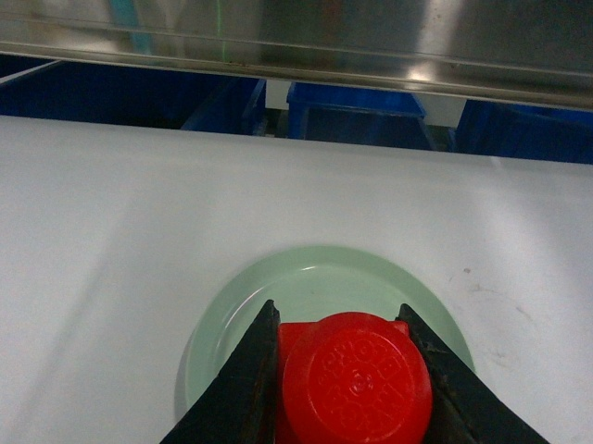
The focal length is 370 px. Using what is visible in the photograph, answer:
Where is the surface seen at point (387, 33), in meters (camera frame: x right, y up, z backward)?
(0.074, 0.169, -0.319)

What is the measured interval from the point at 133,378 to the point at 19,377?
0.070 metres

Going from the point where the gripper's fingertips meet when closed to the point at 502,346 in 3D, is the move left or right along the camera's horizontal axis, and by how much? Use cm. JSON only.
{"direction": "right", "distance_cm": 13.8}

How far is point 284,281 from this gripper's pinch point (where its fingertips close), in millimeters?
191

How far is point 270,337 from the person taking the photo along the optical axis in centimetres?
8.1

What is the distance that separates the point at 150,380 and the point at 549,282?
1.058 ft

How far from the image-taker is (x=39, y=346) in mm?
248

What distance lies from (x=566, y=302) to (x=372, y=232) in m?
0.167

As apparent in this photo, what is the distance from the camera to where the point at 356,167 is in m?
0.403

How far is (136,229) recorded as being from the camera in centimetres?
32.2

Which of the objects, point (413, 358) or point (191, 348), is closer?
point (413, 358)

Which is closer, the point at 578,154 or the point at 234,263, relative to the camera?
the point at 234,263

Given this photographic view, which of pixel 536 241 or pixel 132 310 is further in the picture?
pixel 536 241

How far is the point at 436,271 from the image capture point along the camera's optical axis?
0.314 meters

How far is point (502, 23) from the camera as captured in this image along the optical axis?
1.005 feet

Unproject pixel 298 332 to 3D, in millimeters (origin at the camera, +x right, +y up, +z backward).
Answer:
(-1, -24, -87)

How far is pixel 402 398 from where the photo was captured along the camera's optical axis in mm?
67

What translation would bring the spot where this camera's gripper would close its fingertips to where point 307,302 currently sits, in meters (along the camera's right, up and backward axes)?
(-0.005, -0.032, -0.180)

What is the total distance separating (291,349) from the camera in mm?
81

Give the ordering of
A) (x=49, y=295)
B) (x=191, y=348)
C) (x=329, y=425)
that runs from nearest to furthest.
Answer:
(x=329, y=425), (x=191, y=348), (x=49, y=295)

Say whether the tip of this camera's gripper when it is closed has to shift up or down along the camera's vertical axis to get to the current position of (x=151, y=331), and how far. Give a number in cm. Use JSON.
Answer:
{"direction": "down", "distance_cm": 4.9}

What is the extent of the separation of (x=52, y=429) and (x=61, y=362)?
0.041 m

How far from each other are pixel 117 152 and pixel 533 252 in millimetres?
423

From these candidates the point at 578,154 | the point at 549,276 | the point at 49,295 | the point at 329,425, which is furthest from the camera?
the point at 578,154

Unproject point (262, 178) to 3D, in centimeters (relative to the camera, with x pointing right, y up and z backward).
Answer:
(-4.0, 5.2, -38.0)

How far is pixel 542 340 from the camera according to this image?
0.907ft

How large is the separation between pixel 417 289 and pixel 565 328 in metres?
0.121
